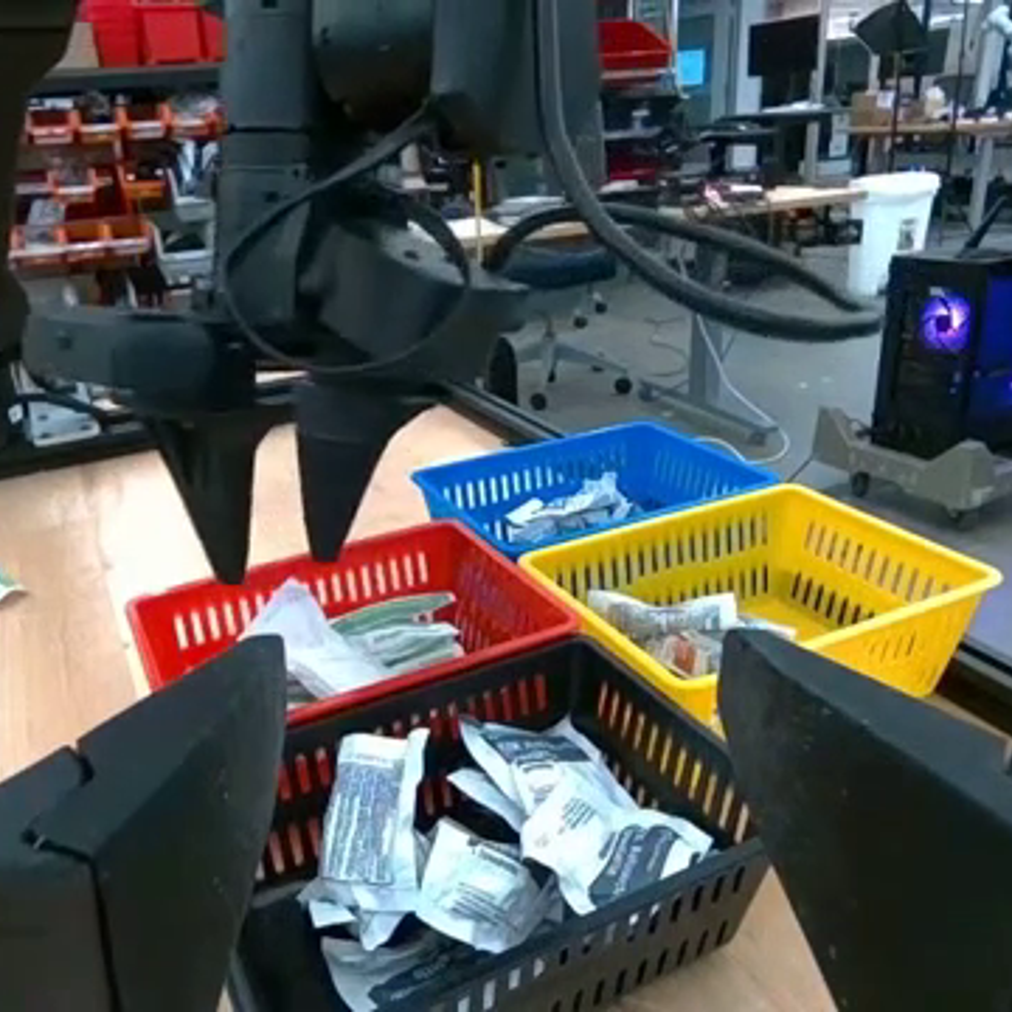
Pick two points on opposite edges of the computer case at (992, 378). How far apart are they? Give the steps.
Physical span ≈ 49.3 cm
Opposite edges: (992, 251), (992, 448)
Span in pixels = 448 - 251 = 197 px
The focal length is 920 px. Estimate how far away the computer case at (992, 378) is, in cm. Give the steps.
Distance = focal length · physical span / span in pixels = 920 · 49.3 / 197 = 230.2 cm
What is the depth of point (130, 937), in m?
0.06
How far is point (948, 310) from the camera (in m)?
2.17
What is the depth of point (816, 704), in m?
0.09
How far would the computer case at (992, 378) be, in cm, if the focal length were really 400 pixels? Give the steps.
Distance = focal length · physical span / span in pixels = 400 · 49.3 / 197 = 100.1 cm
